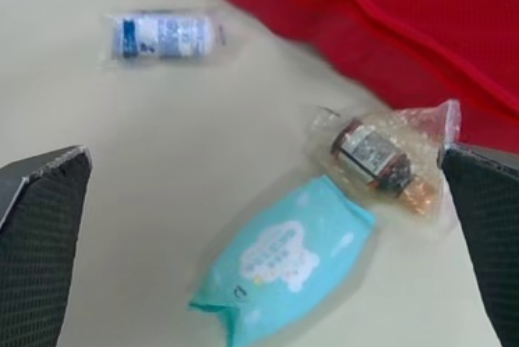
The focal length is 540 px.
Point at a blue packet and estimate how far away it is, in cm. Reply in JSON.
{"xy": [284, 262], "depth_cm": 26.1}
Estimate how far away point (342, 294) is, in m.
0.277
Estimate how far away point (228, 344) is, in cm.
25.6
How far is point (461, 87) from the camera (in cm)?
33.7
